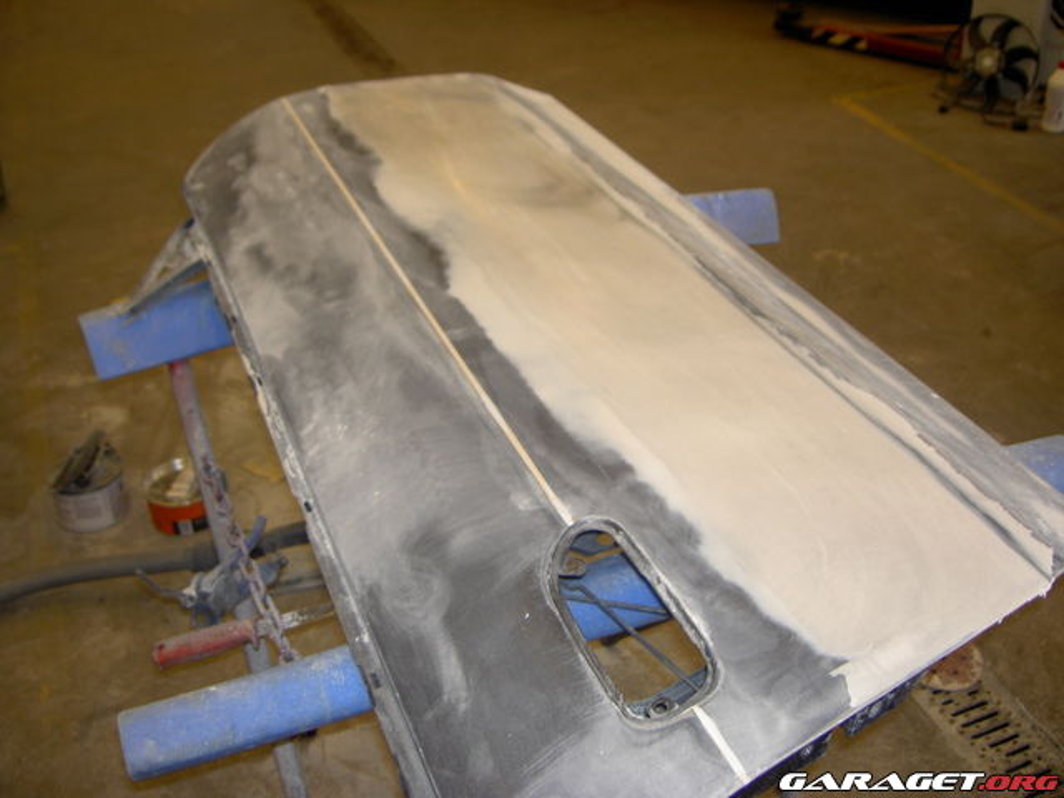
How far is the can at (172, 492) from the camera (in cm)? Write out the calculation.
Edge pixels: (166, 461), (188, 535)
Actual size ≈ 15.5 cm
Apparent size = √((188 - 166)² + (535 - 461)²) = 77 px
Focal length ≈ 1200 px
Distance = focal length × actual size / apparent size = 1200 × 15.5 / 77 = 241.6 cm
